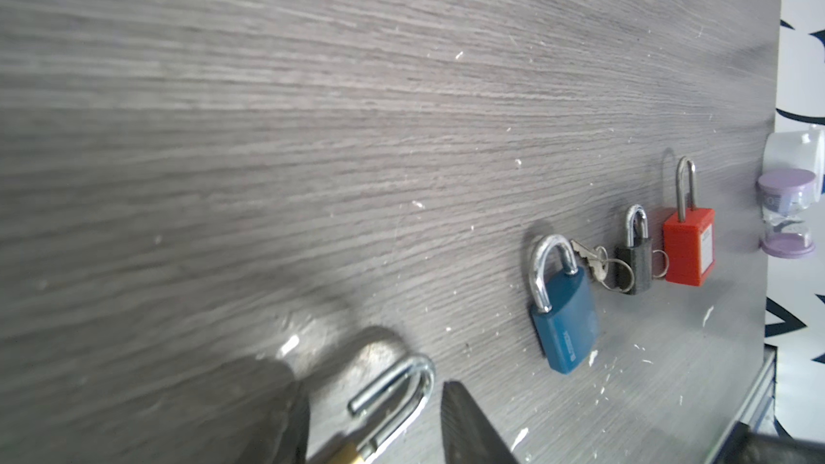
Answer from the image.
1. If this photo were placed immediately to the left of another photo, would the red padlock at pixel (x=689, y=251) be closer to the join than to this photo's outer edge?
Yes
2. From the camera's perspective, if the gripper moves sideways to knock the red padlock at pixel (x=689, y=251) aside, is the gripper side farthest from the red padlock at pixel (x=689, y=251) its left or right?
Left
3. Would the black padlock at pixel (x=637, y=261) have to move rightward in the picture to reach its centre?
No
